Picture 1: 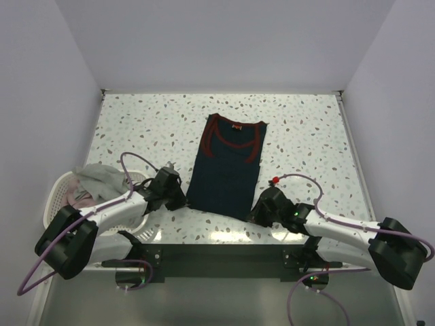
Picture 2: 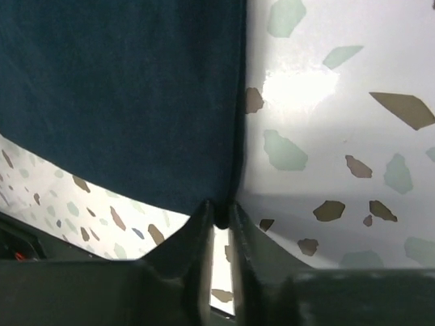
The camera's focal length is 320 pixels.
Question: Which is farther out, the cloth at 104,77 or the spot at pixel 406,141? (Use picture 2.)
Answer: the cloth at 104,77

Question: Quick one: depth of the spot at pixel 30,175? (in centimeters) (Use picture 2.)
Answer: approx. 29.5 cm

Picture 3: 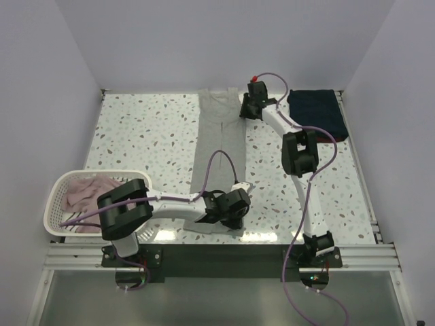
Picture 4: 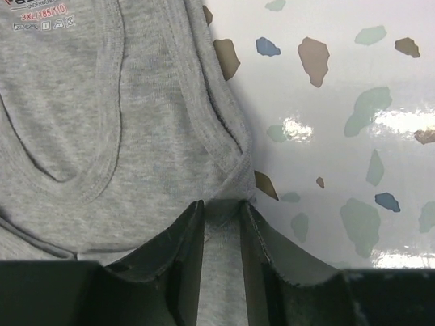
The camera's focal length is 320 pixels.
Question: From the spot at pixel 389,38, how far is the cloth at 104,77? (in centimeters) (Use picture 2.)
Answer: approx. 12.3 cm

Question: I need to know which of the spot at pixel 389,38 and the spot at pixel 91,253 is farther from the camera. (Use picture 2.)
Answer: the spot at pixel 91,253

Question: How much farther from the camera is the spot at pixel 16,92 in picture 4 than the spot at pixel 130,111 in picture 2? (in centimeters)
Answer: 3.7 cm

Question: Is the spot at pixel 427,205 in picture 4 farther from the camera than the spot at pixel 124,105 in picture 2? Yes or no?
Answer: no

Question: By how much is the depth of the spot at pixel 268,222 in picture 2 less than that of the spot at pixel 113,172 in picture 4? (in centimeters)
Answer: 3.3 cm

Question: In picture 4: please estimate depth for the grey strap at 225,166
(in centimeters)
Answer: approx. 15.2 cm

